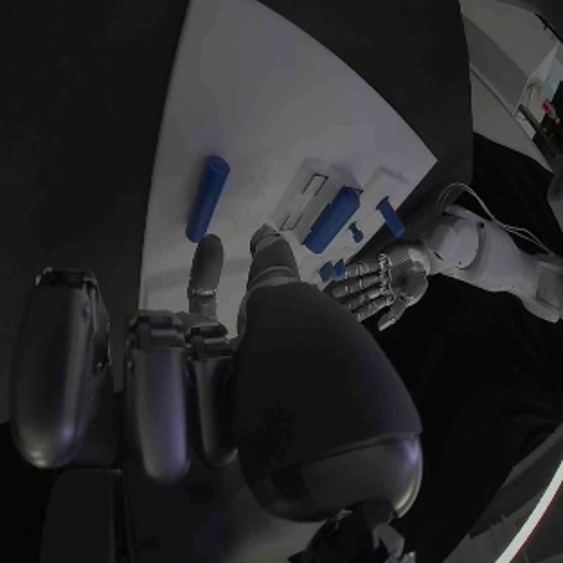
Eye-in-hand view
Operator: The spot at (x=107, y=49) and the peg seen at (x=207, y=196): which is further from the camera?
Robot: peg seen at (x=207, y=196)
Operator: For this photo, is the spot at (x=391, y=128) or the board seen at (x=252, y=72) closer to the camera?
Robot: board seen at (x=252, y=72)
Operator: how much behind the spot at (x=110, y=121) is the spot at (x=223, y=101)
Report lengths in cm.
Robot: 2.1
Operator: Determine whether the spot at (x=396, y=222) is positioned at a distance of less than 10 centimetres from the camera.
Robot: No.
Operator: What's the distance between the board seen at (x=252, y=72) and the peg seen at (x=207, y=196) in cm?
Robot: 5.8
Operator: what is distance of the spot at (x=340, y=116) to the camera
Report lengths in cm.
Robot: 15.2
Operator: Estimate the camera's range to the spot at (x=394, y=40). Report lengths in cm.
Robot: 12.2
